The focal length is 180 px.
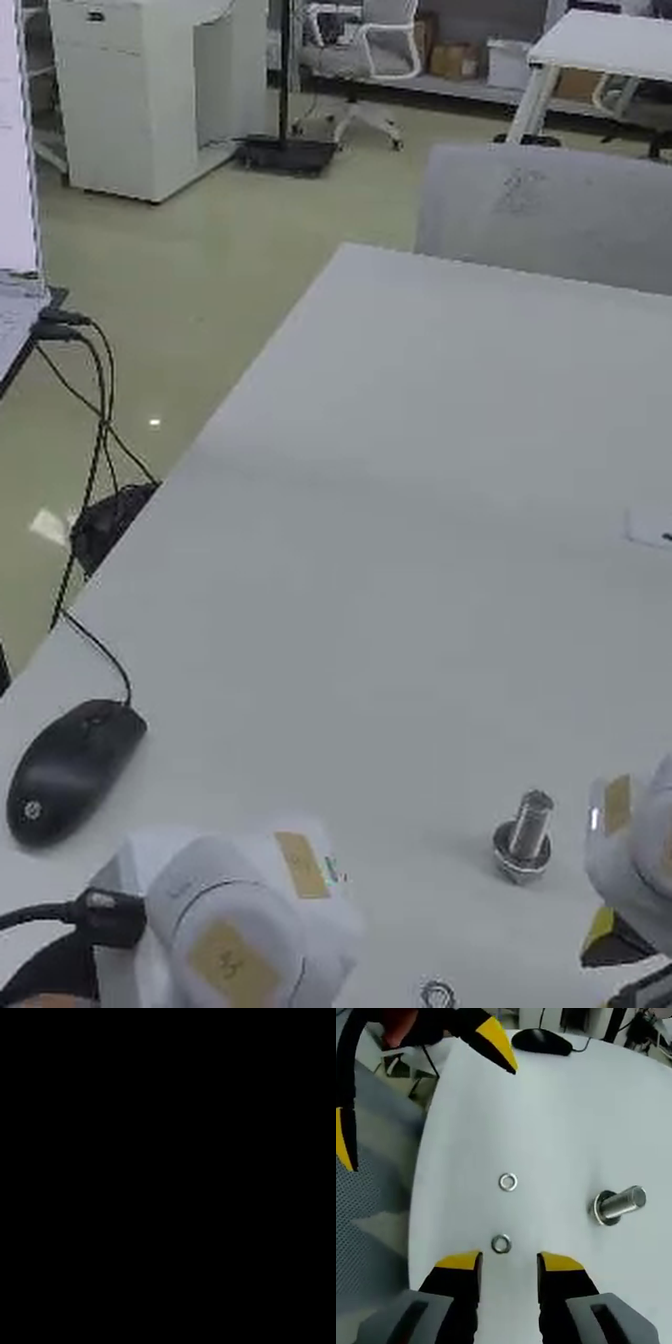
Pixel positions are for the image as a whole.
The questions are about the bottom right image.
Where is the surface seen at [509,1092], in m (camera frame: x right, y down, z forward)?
(0.008, -0.114, 0.228)

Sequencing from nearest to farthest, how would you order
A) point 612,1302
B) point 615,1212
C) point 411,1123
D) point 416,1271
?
point 612,1302
point 615,1212
point 416,1271
point 411,1123

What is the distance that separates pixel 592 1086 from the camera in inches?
9.12

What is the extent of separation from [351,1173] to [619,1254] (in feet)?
0.954

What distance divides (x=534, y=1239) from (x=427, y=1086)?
137.3cm

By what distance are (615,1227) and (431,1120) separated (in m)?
0.259

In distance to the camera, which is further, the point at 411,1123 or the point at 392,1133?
the point at 411,1123

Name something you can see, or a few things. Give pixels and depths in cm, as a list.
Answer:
- bolt (618, 1203): 12.4 cm

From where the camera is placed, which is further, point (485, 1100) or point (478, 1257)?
point (485, 1100)

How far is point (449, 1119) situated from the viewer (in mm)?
216

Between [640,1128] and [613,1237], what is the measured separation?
166 mm

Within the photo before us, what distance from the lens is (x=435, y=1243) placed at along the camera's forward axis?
0.165m

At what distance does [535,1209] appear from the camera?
17.4 centimetres

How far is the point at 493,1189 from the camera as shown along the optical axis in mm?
183

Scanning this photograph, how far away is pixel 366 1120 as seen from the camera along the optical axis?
14.7cm

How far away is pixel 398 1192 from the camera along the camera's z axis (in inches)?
7.56

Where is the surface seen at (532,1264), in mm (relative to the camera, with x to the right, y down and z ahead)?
(28, 85, 156)

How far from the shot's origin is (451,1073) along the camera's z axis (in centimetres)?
25.1
